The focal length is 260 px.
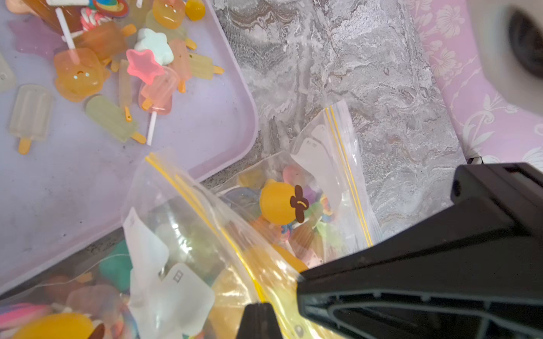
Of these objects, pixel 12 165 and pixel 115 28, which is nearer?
pixel 12 165

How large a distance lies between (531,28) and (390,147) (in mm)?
288

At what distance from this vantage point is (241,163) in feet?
0.664

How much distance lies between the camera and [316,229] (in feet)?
0.736

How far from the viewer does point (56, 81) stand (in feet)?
0.442

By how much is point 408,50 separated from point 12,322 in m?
0.502

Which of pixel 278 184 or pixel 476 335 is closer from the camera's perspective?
pixel 476 335

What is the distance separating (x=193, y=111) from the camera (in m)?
0.182

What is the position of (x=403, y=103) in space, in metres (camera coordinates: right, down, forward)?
(0.185, -0.087, 0.374)

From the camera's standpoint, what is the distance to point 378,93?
1.118 ft

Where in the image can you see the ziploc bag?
[185, 221]

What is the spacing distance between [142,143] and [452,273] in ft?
0.529

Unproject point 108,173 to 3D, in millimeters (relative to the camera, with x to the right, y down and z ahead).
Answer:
(-94, 2, 145)

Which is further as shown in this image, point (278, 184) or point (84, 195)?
point (278, 184)

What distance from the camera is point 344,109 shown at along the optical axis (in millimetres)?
241

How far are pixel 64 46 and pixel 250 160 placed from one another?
0.133m

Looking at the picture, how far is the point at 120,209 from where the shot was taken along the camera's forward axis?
0.145m

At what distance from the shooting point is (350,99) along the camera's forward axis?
11.89 inches
